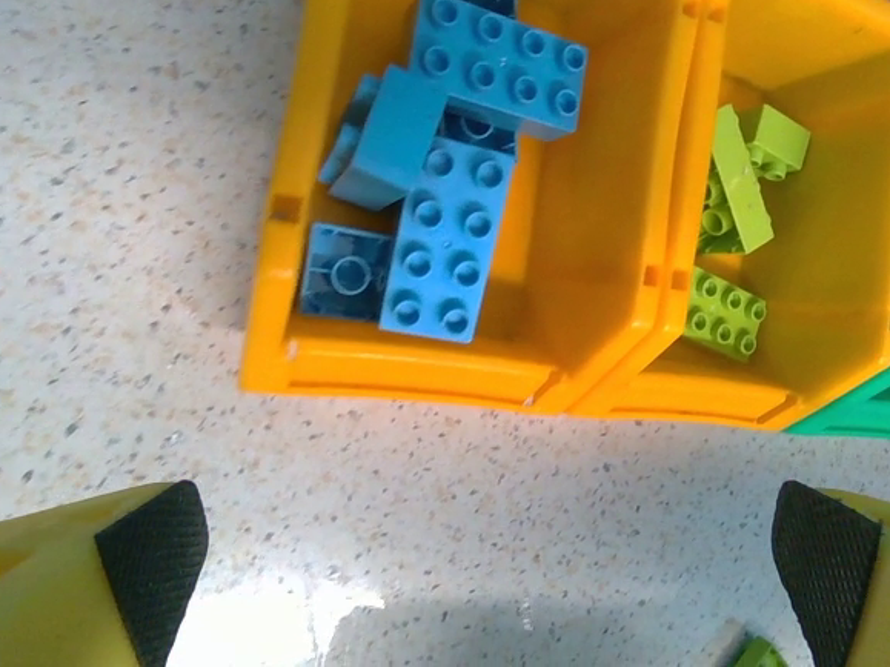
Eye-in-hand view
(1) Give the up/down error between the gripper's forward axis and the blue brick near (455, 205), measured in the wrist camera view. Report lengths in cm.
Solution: up 1.3 centimeters
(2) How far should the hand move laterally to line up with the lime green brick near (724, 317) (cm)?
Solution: right 10.8 centimeters
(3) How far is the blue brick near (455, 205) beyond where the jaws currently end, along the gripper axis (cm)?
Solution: ~11.5 centimeters
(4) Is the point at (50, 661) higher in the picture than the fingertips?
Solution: no
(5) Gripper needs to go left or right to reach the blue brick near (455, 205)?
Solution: left
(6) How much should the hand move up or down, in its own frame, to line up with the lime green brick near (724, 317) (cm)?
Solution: down 6.1 centimeters
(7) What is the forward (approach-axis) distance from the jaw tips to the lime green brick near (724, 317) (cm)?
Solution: ~17.6 centimeters
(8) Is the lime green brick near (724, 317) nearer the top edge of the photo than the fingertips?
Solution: yes
